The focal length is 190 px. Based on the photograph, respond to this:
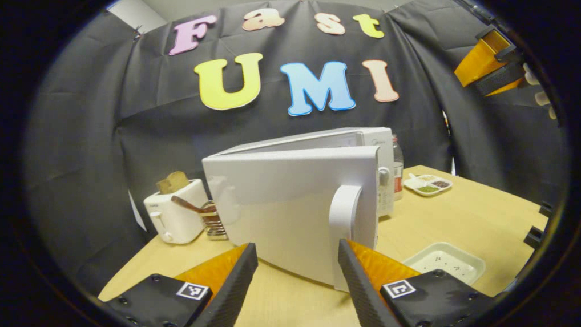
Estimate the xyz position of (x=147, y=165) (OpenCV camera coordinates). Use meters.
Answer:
(-0.707, 0.011, 0.699)

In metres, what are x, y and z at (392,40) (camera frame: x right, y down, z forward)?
(0.711, -0.977, 0.841)

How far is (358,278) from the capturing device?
0.083 m

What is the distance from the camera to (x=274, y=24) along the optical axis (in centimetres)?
76.6

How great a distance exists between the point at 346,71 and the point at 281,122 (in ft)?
1.634

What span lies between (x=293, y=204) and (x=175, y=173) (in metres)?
0.477

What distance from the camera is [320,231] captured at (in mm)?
199

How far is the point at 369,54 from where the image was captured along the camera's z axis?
0.851m

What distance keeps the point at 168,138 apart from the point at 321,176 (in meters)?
0.823

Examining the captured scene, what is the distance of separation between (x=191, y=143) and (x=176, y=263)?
1.951 ft

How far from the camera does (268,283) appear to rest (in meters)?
0.282

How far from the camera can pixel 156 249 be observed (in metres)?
0.390

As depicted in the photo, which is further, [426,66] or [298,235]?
[426,66]

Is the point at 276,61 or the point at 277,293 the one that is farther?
the point at 276,61

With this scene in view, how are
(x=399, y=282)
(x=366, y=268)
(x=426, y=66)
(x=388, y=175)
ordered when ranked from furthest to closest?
(x=426, y=66)
(x=388, y=175)
(x=366, y=268)
(x=399, y=282)

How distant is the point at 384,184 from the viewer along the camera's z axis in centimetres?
39.9

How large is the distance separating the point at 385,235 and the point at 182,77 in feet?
3.602

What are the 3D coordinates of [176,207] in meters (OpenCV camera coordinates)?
(-0.315, 0.137, 0.417)

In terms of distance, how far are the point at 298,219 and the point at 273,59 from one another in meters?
0.901

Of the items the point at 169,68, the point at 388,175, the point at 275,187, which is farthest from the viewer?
the point at 169,68

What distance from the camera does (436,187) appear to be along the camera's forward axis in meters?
0.499

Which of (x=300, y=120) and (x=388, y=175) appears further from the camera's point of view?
(x=300, y=120)

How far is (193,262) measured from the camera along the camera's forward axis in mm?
353
